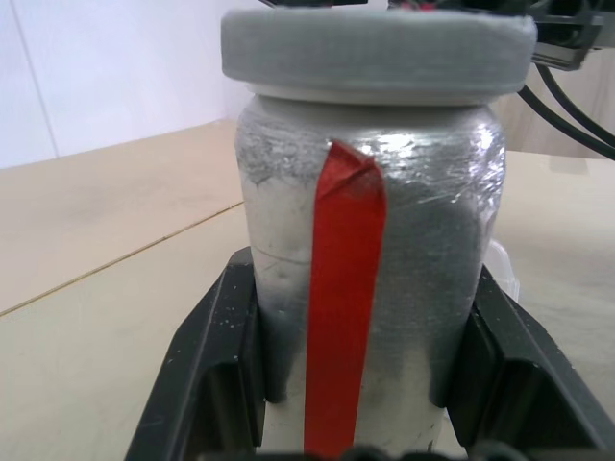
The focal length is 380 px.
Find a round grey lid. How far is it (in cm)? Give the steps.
Location: (396, 57)
Edge pixels: (222, 54), (530, 59)
Size in pixels = sqrt((530 - 222)**2 + (59 - 54)**2) = 308 px
Physical size ~ 4.7 cm
Distance = focal length * physical size / size in pixels = 380 * 4.7 / 308 = 5.8 cm
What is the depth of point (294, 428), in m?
0.074
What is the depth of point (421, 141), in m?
0.056
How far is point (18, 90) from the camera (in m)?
0.557
